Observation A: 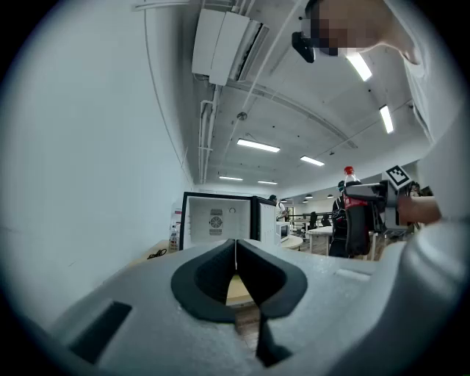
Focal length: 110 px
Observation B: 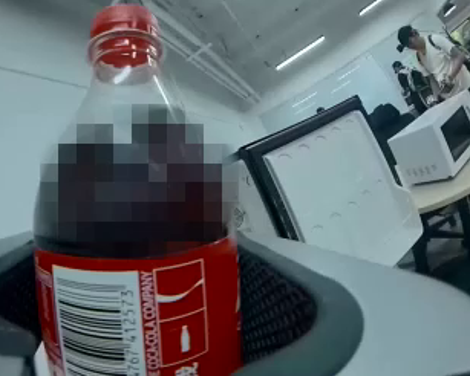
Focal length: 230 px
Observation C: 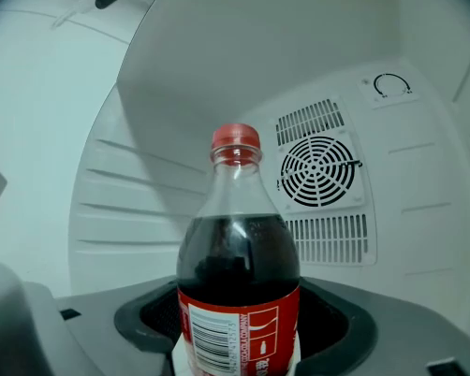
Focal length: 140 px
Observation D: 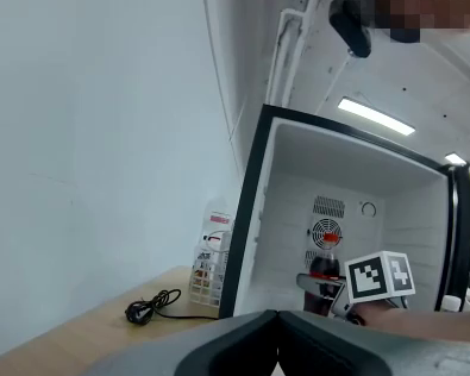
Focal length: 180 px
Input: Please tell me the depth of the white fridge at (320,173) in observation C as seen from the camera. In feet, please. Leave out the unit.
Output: 0.5
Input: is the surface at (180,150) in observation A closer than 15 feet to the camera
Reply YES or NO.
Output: YES
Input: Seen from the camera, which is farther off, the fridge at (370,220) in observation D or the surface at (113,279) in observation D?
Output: surface at (113,279) in observation D
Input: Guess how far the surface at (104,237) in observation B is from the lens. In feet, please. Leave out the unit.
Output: 0.2
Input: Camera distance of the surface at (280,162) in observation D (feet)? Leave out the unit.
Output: 1.4
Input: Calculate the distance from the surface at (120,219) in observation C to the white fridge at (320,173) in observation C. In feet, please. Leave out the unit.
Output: 0.8
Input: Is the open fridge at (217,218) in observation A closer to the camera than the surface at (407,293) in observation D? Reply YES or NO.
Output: NO
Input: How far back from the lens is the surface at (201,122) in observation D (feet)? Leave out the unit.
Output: 4.4
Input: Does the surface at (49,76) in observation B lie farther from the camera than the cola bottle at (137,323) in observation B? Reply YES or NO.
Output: YES
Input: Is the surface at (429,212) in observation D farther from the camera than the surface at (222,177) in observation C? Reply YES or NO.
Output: YES
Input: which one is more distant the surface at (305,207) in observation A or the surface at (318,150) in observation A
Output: surface at (305,207) in observation A
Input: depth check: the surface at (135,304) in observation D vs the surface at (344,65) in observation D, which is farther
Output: surface at (344,65) in observation D
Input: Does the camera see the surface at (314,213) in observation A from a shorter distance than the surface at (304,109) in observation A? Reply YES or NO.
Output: NO
